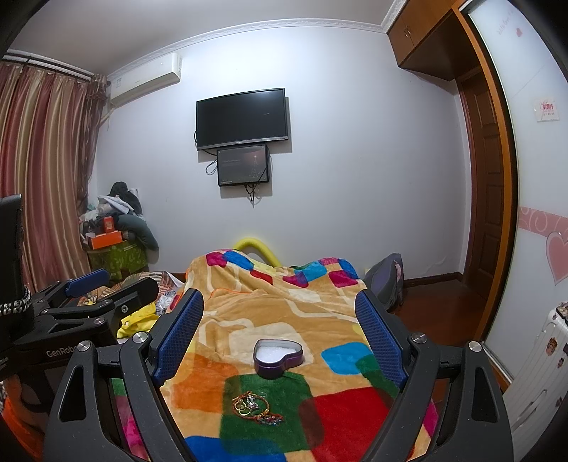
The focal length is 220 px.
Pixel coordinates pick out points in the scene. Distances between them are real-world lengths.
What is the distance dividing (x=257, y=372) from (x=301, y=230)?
141.4cm

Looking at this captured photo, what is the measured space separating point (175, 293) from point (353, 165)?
1.499 metres

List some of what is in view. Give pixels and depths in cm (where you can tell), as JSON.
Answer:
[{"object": "TV", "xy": [241, 119], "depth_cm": 150.4}, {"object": "white suitcase", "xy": [533, 363]}]

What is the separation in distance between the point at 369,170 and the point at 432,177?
0.636 metres

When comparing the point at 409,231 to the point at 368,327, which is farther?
the point at 409,231

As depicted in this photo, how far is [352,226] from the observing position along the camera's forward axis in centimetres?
167.7

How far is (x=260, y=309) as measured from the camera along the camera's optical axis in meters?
0.578

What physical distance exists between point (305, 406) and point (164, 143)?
6.721ft

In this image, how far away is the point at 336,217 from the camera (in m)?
1.674

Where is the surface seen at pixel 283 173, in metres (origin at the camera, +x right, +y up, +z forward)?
(0.051, 0.467, 1.639)

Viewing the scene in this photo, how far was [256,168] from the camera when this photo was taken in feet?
5.167

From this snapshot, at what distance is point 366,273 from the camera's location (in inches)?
65.81

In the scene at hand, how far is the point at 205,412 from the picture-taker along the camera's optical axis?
9.58 inches

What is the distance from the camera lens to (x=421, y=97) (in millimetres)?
1367

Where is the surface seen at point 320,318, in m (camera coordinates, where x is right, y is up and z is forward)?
(0.117, -0.221, 0.546)

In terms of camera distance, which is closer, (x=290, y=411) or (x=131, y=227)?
(x=290, y=411)

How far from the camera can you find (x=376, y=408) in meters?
0.234

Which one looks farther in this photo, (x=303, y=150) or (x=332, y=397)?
(x=303, y=150)
